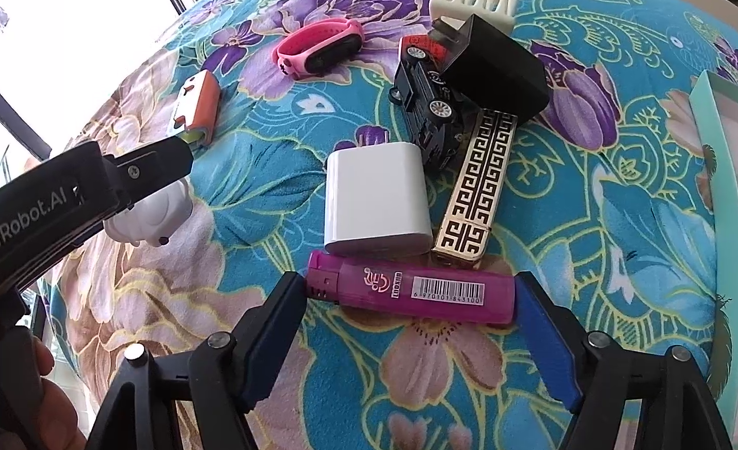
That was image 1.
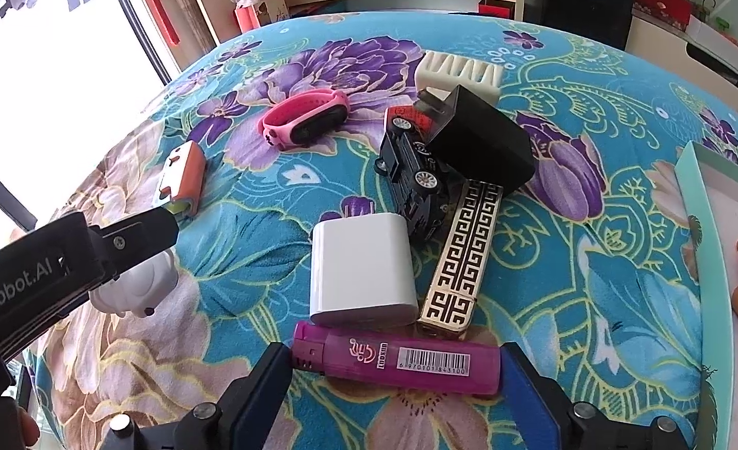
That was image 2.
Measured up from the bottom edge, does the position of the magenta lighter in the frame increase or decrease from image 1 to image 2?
Decrease.

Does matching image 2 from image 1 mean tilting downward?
No.

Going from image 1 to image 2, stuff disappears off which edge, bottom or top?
Bottom.

